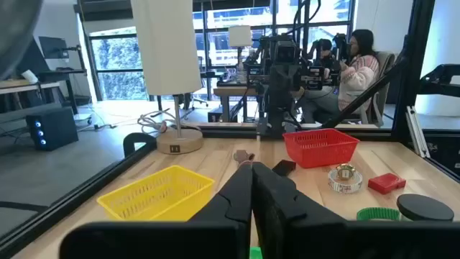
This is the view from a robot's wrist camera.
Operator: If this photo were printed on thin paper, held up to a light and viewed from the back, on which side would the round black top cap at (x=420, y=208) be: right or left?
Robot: Left.
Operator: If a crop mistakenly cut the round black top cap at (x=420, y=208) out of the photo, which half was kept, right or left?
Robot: Left.
